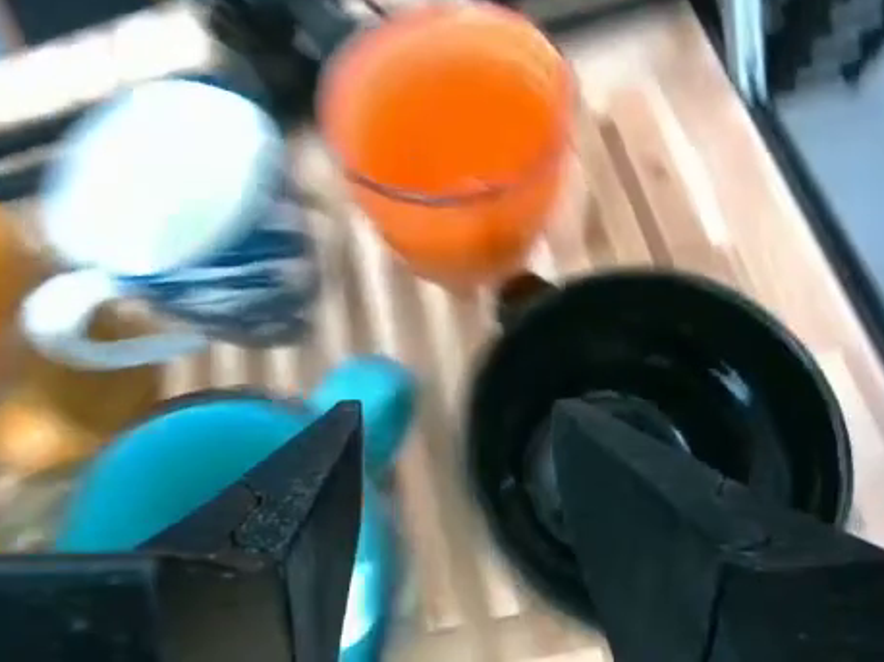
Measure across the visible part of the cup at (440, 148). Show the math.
Real size: about 7.9 cm
Edge pixels: (350, 192), (574, 84)
Apparent size = sqrt((574 - 350)^2 + (192 - 84)^2) = 249 px
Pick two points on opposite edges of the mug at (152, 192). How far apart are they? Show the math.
Real size: about 10.8 cm
Edge pixels: (136, 87), (177, 354)
Apparent size = sqrt((177 - 136)^2 + (354 - 87)^2) = 270 px
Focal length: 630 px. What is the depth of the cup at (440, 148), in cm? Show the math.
Distance from the camera = focal length * real size / apparent size = 630 * 7.9 / 249 = 20.0 cm
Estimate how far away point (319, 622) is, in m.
0.073
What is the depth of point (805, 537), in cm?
6.0
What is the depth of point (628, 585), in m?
0.078
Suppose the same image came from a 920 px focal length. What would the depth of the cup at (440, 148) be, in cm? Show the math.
Distance from the camera = focal length * real size / apparent size = 920 * 7.9 / 249 = 29.2 cm
